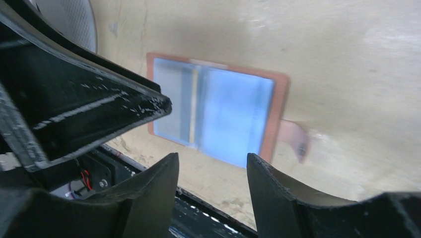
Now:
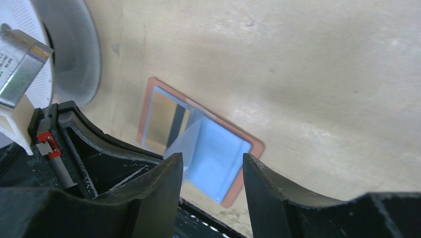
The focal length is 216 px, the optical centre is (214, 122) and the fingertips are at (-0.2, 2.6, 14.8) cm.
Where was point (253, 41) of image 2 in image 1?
[265, 18]
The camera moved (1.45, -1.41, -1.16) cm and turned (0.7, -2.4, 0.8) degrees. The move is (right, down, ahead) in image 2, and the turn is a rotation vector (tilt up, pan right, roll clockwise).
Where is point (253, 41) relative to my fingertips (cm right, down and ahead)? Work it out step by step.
Match in image 1: (265, 18)
Lens distortion: small
Corrected for the turn = (265, 18) rotated by (-0.7, 2.4, -0.8) degrees = (273, 19)
Parallax in y = 19 - 41 = -22 px
Pixels from centre = 19 - 122 = -103 px
Depth = (focal length * move down - pixels from centre * move ahead) / parallax = (216 * (-1.41) - (-103) * (-1.16)) / (-22) = (-304.56 - 119.48) / (-22) = -424.04 / (-22) = 19.3 cm
Right of the camera = (x - centre x) * depth / focal length = (253 - 214) * 19.3 / 216 = 3.5 cm
Down from the camera = (y - centre y) * depth / focal length = (41 - 122) * 19.3 / 216 = -7.2 cm
Offset = (right, down, depth) - fingertips = (3.5, -7.2, 19.3) - (-0.2, 2.6, 14.8) = (3.7, -9.8, 4.5) cm
If I closed now, would that point be between the fingertips? no
